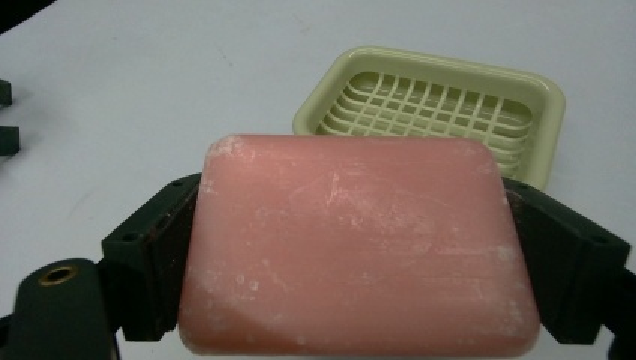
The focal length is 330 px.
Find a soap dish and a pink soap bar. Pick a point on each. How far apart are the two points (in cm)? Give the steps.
Soap dish: at (389, 93), depth ≈ 20.8 cm
Pink soap bar: at (356, 257), depth ≈ 6.7 cm
Offset across the image ≈ 8.0 cm
Depth offset = 20.8 - 6.7 = 14.1 cm
Distance = sqrt(offset across the image^2 + depth offset^2) = sqrt(8.0^2 + 14.1^2) = 16.2 cm
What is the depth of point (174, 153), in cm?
22.5
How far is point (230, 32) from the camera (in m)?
0.300
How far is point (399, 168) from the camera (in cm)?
7.7
